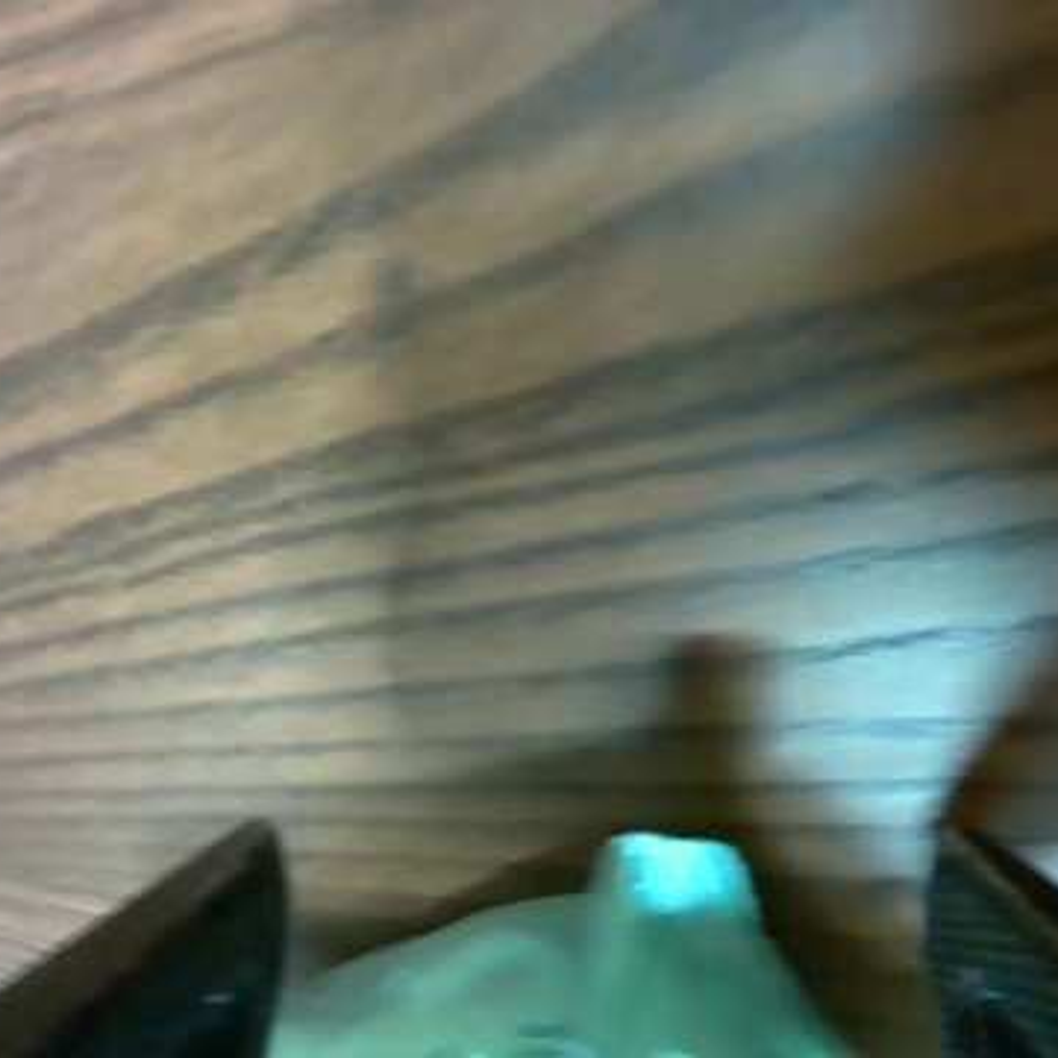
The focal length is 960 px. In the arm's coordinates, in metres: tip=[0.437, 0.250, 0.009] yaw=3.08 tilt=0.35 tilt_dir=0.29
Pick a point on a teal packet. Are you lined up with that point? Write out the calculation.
Teal packet: pixel (618, 941)
Spot straight below the gripper: (646, 768)
Offset right in the image: about 0.000 m
Offset up in the image: about -0.020 m
Image right, in the arm's axes = (cos(yaw), sin(yaw)) = (cos(3.08), sin(3.08)) = (-0.998, 0.062)
Image up, in the arm's axes = (-sin(yaw), cos(yaw)) = (-0.062, -0.998)
Move = offset right * image right + offset up * image up = 0.000 * (-0.998, 0.062) + (-0.020) * (-0.062, -0.998) = (0.001, 0.020) m
Goal = tip + move = (0.437, 0.250) + (0.001, 0.020) = (0.438, 0.270) m
Length of the move = sqrt(0.001^2 + 0.020^2) = 0.02002 m
Lined up (within 0.02 m)? 0.02002 >= 0.02, so no
